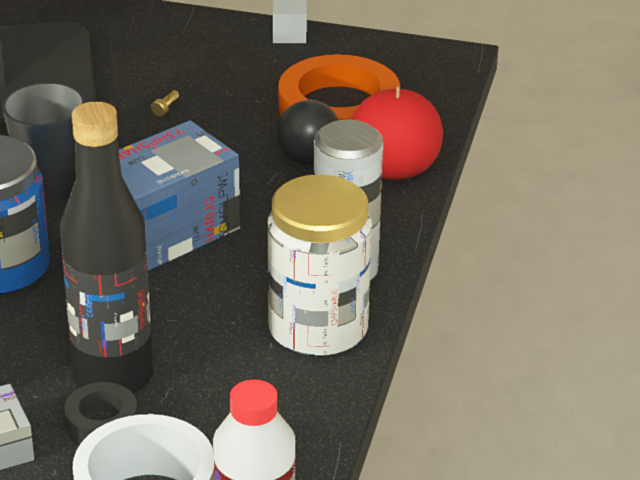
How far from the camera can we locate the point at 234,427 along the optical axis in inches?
45.41

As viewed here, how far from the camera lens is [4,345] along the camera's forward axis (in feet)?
4.55

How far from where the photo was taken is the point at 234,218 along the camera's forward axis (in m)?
1.50

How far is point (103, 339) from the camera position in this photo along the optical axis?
1.30 metres

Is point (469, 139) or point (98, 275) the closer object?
point (98, 275)

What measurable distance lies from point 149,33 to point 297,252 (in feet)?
1.73

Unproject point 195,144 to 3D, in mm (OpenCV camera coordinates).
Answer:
(-102, -78, 1479)

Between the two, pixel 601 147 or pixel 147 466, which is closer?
pixel 147 466

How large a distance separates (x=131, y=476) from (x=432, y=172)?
0.45 meters

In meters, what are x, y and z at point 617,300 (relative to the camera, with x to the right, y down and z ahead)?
(0.461, 0.094, 2.792)

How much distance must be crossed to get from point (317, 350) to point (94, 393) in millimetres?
174

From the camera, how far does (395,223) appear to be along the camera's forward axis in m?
1.52

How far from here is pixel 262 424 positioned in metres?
1.15

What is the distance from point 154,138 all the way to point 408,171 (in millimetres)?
222

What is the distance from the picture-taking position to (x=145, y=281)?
130.2cm

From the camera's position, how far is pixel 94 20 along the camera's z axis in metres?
1.80

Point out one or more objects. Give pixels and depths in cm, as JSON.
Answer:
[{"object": "cup", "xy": [46, 131], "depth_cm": 148.7}, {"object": "ball", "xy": [302, 128], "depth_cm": 155.5}]
